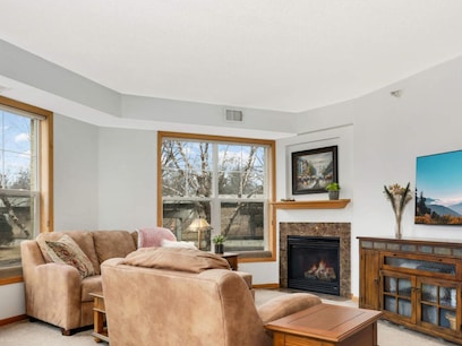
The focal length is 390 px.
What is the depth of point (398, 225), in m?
4.314
